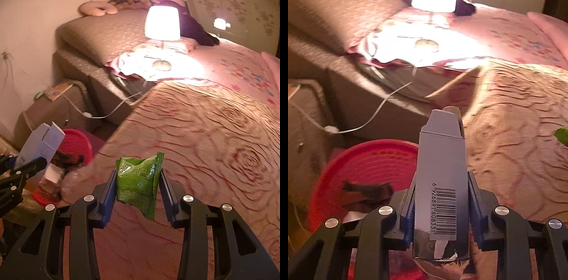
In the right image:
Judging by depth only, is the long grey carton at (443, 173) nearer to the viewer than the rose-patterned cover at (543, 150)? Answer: yes
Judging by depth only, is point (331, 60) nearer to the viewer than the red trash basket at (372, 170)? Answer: no
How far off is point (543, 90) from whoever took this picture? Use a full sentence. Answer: Relative to the camera, point (543, 90) sits at a depth of 26.2 centimeters.
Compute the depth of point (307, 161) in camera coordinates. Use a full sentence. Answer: The range from the camera to point (307, 161) is 64.8 centimeters.
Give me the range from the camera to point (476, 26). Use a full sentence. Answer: Seen from the camera, point (476, 26) lies at a depth of 95.4 centimeters.
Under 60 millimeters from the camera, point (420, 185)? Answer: no
